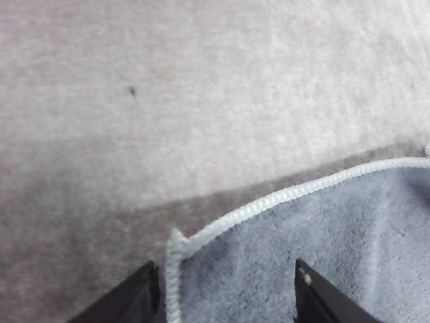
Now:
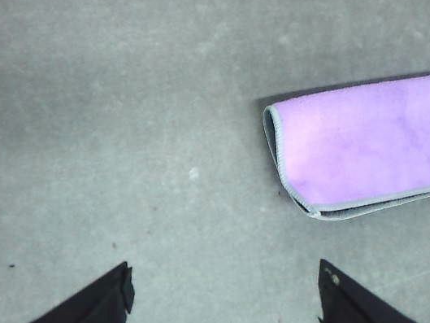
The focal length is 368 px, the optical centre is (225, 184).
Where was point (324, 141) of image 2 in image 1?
out of view
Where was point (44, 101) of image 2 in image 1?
out of view
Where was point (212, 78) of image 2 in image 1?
out of view
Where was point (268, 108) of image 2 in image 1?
out of view
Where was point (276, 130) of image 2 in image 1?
out of view
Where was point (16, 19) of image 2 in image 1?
out of view
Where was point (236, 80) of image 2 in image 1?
out of view
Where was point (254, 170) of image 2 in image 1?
out of view
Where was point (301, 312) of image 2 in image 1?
out of view
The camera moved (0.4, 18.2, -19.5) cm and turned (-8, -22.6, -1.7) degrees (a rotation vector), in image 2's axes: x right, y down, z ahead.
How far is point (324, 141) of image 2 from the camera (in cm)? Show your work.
Same point in image 1: out of view, so can't triangulate
Estimated depth ≈ 31.6 cm
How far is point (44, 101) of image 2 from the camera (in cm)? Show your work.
Same point in image 1: out of view, so can't triangulate
Estimated depth ≈ 28.5 cm
